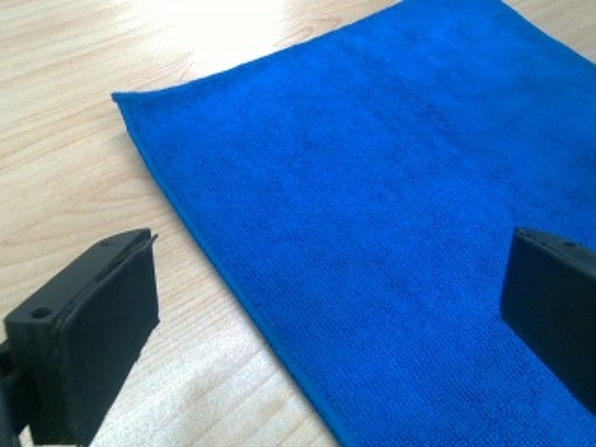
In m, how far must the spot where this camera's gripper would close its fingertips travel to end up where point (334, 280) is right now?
0.07

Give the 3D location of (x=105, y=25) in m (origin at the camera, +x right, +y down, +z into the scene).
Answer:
(-0.125, -0.128, 0.256)

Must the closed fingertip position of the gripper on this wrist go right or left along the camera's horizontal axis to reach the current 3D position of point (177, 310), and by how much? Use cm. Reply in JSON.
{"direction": "left", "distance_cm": 5.5}

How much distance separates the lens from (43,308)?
2.40 inches

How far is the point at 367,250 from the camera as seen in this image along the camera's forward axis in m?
0.19

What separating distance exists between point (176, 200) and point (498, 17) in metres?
0.29

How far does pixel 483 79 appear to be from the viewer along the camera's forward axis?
0.27 m

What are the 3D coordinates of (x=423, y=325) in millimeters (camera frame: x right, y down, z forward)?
(53, 43, 173)

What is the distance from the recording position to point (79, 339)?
62 millimetres

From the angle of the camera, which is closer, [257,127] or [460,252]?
[460,252]

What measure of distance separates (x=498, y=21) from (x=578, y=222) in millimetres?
183

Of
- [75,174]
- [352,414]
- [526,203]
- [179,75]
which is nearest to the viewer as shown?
[352,414]

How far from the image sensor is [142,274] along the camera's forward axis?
8.2 centimetres

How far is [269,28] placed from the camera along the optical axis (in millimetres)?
275

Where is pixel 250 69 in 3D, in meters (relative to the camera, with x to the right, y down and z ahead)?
(-0.029, -0.094, 0.246)

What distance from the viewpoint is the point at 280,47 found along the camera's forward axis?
0.27 metres

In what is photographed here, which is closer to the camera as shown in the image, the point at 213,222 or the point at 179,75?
the point at 213,222

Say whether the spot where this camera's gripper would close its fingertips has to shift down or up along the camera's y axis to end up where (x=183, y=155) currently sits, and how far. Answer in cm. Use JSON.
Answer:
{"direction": "up", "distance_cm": 4.2}

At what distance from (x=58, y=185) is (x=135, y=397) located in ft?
0.35

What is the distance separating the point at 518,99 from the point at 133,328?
0.900ft

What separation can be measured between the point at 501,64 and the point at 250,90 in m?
0.18

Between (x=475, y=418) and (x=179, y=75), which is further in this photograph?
(x=179, y=75)

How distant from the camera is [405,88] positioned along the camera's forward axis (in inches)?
10.04

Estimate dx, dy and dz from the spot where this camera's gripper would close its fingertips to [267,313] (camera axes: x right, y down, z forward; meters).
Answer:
(-0.019, 0.030, 0.053)

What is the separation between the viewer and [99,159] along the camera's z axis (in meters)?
0.20

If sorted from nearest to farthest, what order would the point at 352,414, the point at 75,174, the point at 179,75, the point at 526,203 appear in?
1. the point at 352,414
2. the point at 75,174
3. the point at 526,203
4. the point at 179,75

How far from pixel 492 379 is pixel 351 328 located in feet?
0.20
